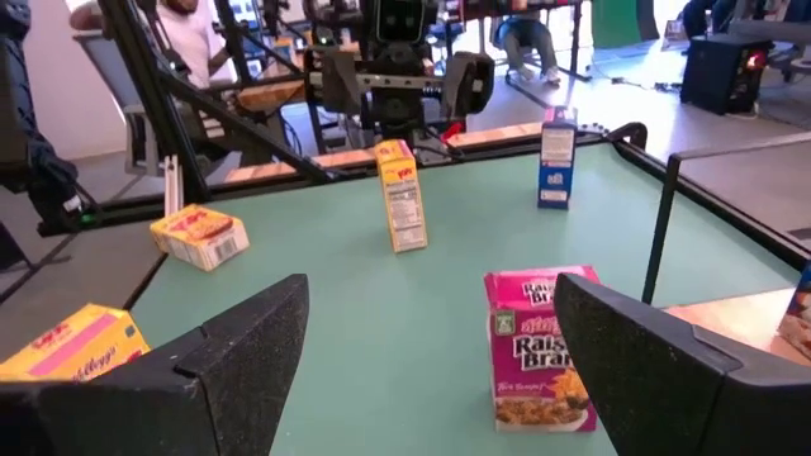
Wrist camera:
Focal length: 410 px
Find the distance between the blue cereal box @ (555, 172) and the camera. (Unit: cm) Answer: 55.3 cm
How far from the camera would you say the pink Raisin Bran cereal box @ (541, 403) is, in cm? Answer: 29.2 cm
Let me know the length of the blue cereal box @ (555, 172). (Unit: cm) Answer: 13.8 cm
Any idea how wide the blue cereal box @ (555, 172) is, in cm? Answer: 4.2 cm
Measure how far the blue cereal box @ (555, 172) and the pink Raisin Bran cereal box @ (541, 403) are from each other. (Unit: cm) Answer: 34.6 cm
